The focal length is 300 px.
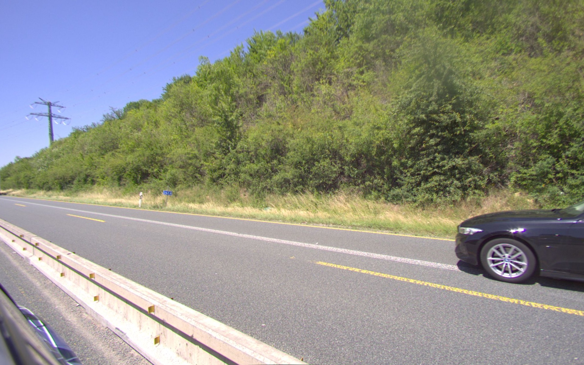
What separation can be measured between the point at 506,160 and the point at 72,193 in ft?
147

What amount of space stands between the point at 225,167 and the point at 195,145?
1002cm

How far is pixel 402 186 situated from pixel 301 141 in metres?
5.28

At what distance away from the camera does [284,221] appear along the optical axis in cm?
1180

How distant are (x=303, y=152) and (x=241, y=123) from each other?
26.1 ft

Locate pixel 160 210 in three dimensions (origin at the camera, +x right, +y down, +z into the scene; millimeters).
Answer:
(-7622, 1701, 18268)

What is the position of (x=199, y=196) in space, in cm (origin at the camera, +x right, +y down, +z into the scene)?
(-590, 100, 2050)

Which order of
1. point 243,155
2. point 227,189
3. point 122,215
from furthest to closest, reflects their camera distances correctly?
point 243,155 > point 227,189 > point 122,215

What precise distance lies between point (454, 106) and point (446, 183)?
2.64m

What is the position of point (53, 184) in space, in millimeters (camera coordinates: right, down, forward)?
(-37017, 427, 48022)

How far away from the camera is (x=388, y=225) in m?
9.39

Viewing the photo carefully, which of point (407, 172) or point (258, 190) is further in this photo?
point (258, 190)

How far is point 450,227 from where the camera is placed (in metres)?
8.40

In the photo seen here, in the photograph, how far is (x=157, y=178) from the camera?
1048 inches

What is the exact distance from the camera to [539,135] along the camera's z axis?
10.7 meters

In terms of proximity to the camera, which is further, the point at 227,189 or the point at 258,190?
the point at 227,189

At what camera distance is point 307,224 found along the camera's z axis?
1059 cm

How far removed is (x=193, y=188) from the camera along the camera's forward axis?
22.2 metres

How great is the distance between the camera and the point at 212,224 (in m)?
11.4

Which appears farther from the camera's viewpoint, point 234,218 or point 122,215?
point 122,215

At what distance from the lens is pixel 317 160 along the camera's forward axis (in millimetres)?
14958

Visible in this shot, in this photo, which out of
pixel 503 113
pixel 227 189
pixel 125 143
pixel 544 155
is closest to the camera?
pixel 544 155

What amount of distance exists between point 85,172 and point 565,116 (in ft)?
143
